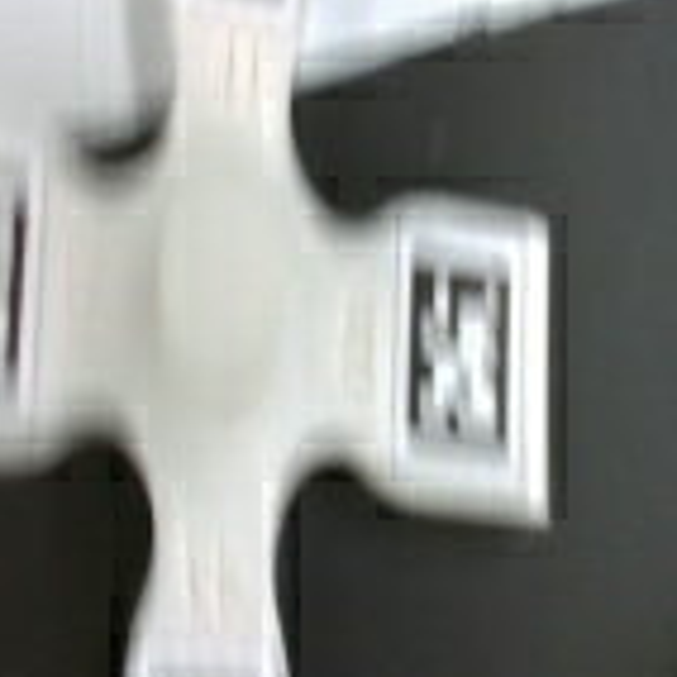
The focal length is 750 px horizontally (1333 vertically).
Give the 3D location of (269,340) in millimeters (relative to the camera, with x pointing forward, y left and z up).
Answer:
(113, 10, 0)

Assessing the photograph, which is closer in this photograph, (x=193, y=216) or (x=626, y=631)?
(x=193, y=216)

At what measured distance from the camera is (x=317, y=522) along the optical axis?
0.15m

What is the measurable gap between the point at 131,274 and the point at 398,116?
5.9 cm

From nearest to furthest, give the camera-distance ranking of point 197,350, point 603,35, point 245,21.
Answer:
point 197,350, point 245,21, point 603,35

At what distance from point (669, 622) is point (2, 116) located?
0.15 metres

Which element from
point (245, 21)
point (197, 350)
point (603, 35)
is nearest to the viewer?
point (197, 350)

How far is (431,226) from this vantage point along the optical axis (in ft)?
0.48

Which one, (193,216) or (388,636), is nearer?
(193,216)

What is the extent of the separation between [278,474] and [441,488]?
0.03 metres

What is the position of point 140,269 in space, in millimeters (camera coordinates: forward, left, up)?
(138, 37, 7)

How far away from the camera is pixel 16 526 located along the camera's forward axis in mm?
142

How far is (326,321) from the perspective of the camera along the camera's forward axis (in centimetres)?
14.2

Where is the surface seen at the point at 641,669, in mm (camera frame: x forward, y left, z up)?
(160, -63, -39)

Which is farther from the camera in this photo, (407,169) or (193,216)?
(407,169)

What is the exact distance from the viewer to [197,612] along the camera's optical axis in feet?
0.45

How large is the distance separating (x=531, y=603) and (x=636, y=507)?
0.03m

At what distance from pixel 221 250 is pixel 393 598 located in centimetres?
6.2

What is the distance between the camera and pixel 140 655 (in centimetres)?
13.4

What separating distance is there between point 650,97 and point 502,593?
7.0 cm

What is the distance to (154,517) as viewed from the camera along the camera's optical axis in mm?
137

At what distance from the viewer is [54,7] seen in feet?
0.49

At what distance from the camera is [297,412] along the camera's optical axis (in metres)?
0.14
